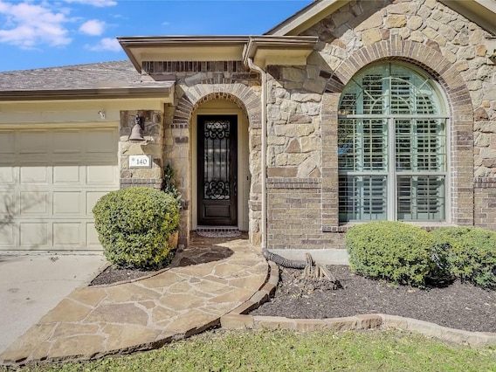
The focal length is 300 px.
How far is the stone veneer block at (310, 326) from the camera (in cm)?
313.1
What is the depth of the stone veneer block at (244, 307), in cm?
340.6
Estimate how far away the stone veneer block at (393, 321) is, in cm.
325.4
